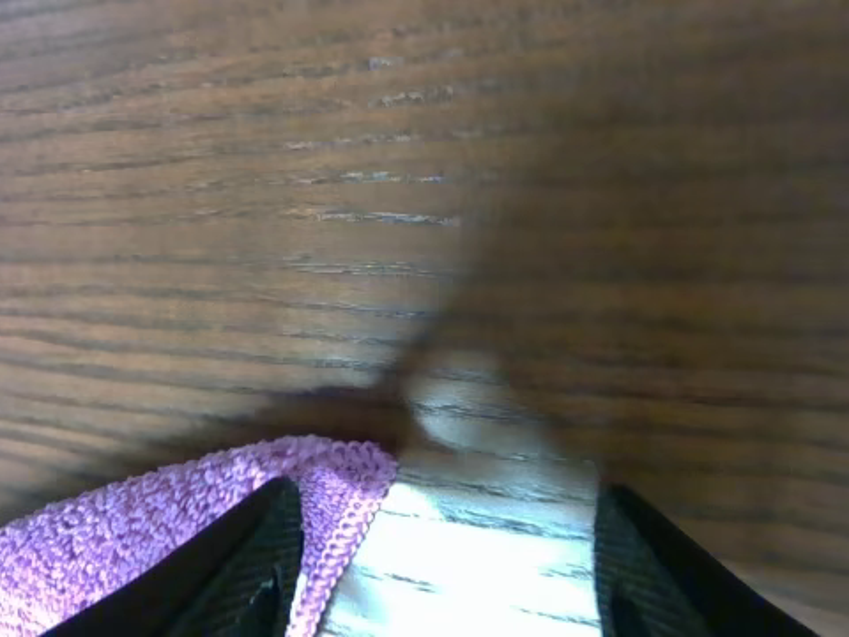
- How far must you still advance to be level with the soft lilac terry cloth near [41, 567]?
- 0.02 meters
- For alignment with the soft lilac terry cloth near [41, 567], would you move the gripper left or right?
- left
